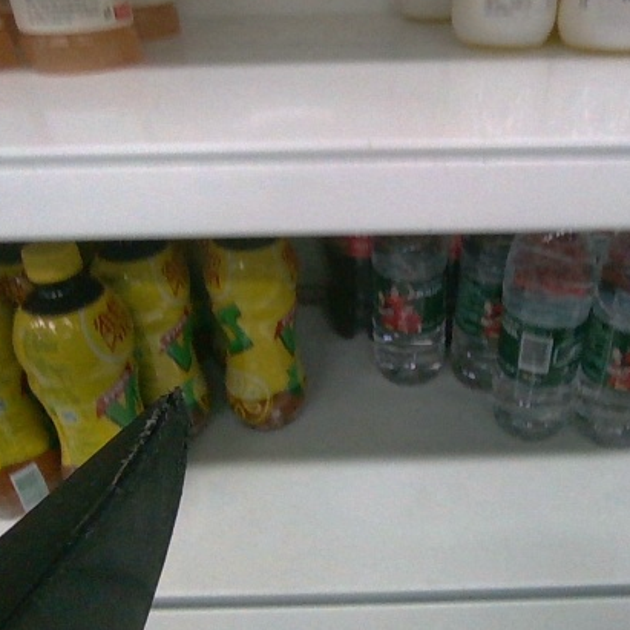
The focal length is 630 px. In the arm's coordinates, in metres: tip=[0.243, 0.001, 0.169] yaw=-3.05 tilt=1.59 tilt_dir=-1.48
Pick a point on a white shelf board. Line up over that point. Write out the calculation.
White shelf board: pixel (394, 502)
Going straight down, the gripper lands: below the image
Offset right in the image ≈ -0.004 m
Offset up in the image ≈ 0.231 m
Image right, in the arm's axes = (cos(yaw), sin(yaw)) = (cos(-3.05), sin(-3.05)) = (-0.996, -0.091)
Image up, in the arm's axes = (-sin(yaw), cos(yaw)) = (0.091, -0.996)
Move = offset right · image right + offset up · image up = -0.004 · (-0.996, -0.091) + 0.231 · (0.091, -0.996) = (0.025, -0.230) m
Target = tip + move = (0.243, 0.001) + (0.025, -0.230) = (0.268, -0.229) m
Distance to move = √(0.025² + (-0.230)²) = 0.231 m
Lined up before moving (within 0.02 m)? 0.231 ≥ 0.02, so no
